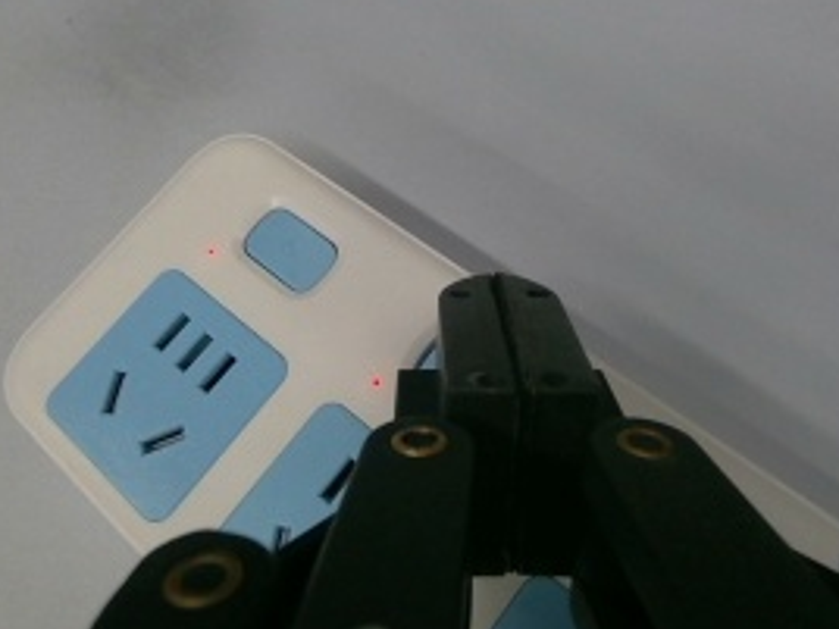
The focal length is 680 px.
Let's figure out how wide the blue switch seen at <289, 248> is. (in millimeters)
11 millimeters.
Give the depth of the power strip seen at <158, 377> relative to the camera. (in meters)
0.119 meters.
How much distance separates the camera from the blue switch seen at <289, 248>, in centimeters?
12.4 centimeters.
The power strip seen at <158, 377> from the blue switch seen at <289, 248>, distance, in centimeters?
3.2 centimeters.
